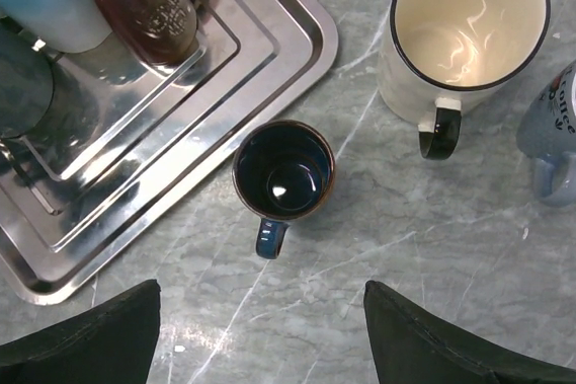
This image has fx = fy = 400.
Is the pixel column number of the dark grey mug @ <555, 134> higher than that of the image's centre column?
yes
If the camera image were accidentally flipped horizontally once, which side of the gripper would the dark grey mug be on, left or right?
left
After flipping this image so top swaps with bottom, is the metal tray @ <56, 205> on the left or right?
left
